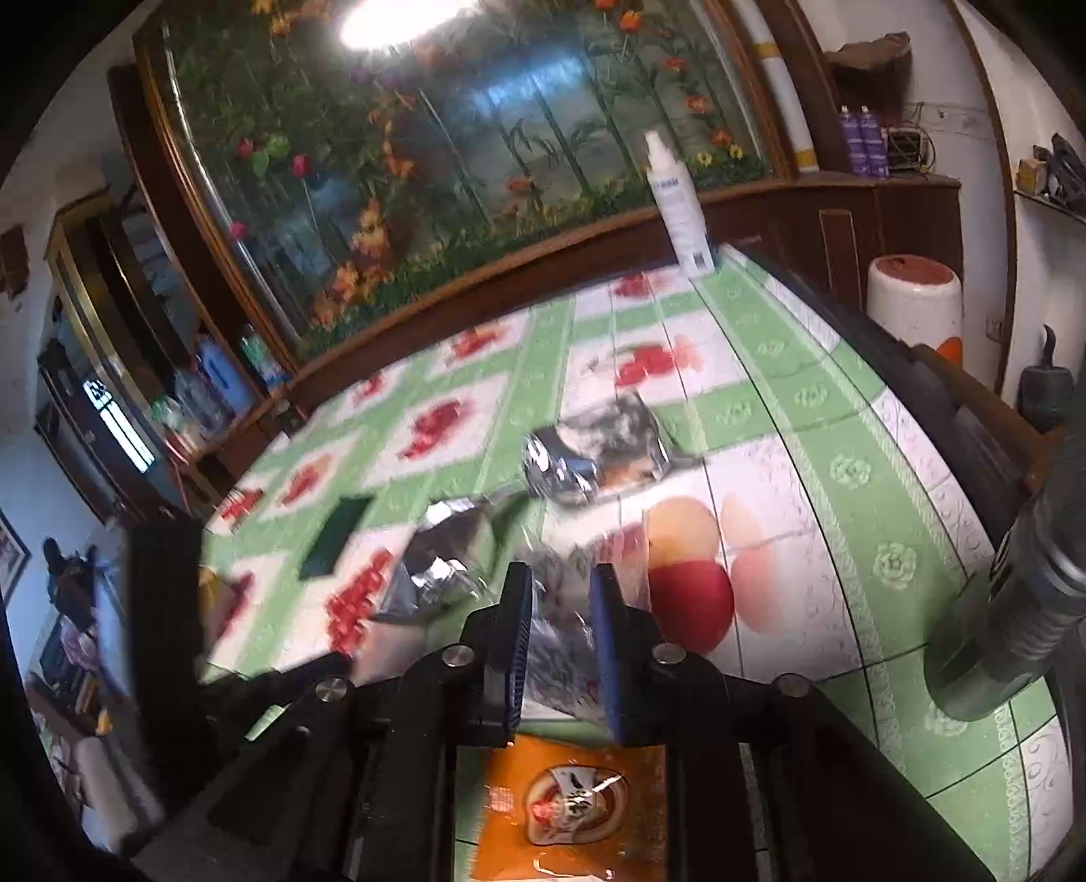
[request] In image coordinates where y increases downward, which object has the bigger y value: the orange wrapper or the spray bottle seen at (669, 176)?
[reply] the orange wrapper
[request] If they were matching objects, which would take up more pixels in this wrist-camera shot, the orange wrapper or the spray bottle seen at (669, 176)?
[reply] the orange wrapper
